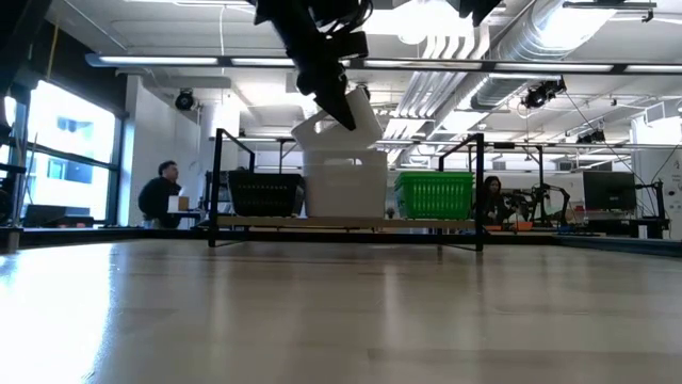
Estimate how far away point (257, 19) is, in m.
0.499
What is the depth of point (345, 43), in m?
0.498
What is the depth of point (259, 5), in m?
0.482
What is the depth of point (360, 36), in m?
0.495
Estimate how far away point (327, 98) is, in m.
0.527
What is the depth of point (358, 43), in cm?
49.7
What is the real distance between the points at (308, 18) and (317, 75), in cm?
11.5
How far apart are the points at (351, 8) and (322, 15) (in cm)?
4.9
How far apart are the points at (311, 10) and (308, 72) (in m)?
0.144
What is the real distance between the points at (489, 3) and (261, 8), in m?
0.302
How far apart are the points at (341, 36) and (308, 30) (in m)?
0.048
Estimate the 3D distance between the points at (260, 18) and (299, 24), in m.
0.059
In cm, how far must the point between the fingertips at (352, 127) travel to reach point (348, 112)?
2.6
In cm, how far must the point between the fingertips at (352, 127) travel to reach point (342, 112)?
3.0
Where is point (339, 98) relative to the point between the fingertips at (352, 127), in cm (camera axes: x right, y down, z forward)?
-2.0, -3.9, -2.4
